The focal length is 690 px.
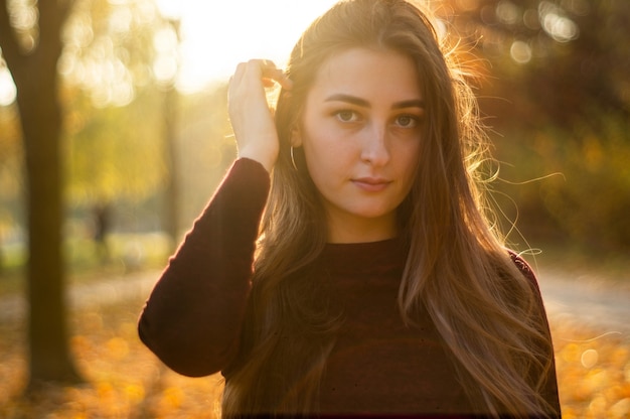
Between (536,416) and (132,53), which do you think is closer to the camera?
(536,416)

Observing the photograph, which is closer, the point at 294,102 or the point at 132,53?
the point at 294,102

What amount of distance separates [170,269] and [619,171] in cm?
1697

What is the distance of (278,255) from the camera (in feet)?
7.68

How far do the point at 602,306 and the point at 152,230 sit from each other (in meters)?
60.4

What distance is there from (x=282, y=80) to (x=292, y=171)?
1.09 feet

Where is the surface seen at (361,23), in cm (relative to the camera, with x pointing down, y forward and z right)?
(-60, 224, 15)

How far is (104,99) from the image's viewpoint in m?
18.2

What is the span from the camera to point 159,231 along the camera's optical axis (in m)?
64.9

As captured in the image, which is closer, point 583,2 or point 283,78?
point 283,78

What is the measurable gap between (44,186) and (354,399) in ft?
20.0

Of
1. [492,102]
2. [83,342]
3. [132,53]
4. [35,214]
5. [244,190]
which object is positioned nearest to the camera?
[244,190]

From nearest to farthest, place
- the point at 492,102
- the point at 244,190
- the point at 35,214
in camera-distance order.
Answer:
1. the point at 244,190
2. the point at 35,214
3. the point at 492,102

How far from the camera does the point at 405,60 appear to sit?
225cm

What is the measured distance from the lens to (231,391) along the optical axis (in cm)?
218

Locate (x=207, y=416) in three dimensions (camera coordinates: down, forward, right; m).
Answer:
(1.88, 6.31, -0.98)

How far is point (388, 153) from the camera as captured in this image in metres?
2.18

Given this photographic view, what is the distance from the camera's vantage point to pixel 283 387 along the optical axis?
214 centimetres

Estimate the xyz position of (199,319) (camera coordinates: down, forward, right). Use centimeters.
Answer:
(31, 195, -32)

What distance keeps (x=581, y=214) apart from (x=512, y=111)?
363 cm

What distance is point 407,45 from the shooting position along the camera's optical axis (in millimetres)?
2254

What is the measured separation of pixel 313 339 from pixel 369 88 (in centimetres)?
81

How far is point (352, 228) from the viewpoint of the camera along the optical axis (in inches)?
93.5
